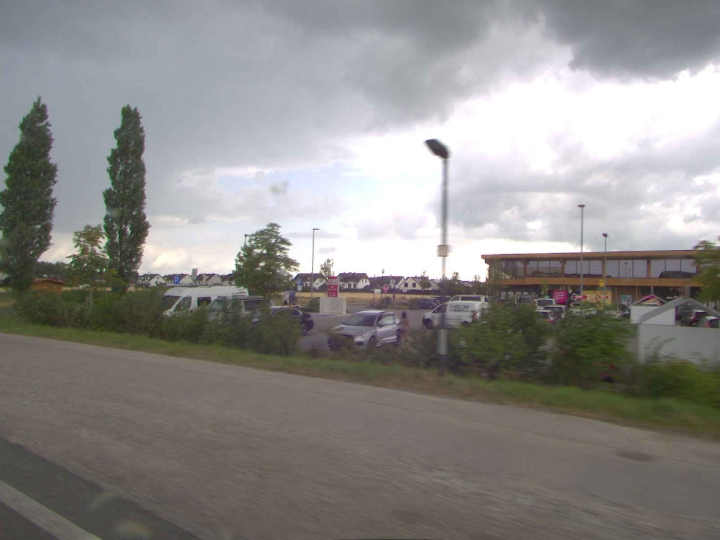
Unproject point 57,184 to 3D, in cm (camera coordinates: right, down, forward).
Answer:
(-2382, -651, 3656)

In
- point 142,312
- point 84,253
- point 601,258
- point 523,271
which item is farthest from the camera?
point 523,271

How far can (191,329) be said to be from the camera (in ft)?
58.9

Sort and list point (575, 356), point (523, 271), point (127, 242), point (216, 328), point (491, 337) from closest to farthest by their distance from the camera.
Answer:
point (575, 356), point (491, 337), point (216, 328), point (127, 242), point (523, 271)

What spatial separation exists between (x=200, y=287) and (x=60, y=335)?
11.3 meters

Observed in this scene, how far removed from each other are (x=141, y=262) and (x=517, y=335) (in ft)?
132

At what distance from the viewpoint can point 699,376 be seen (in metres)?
7.47

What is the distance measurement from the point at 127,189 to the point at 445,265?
40.8 m

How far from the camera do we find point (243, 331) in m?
15.7

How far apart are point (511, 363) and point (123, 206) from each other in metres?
40.4

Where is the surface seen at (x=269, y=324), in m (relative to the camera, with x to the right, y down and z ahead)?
(-2.94, 1.72, 14.72)

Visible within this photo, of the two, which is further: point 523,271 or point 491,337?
point 523,271

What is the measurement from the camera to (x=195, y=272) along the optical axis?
38.0m

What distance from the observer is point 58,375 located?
8.30 meters

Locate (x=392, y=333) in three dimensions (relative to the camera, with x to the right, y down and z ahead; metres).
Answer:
(1.43, 2.59, 18.78)

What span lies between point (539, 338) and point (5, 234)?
133 feet

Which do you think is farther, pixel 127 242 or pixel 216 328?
pixel 127 242

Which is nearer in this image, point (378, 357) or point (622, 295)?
point (378, 357)

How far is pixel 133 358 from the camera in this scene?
10.4 m

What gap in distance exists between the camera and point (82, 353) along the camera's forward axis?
36.4 feet

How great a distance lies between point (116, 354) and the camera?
36.5ft

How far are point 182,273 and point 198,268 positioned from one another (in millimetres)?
4181

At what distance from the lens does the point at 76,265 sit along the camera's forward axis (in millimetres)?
25107
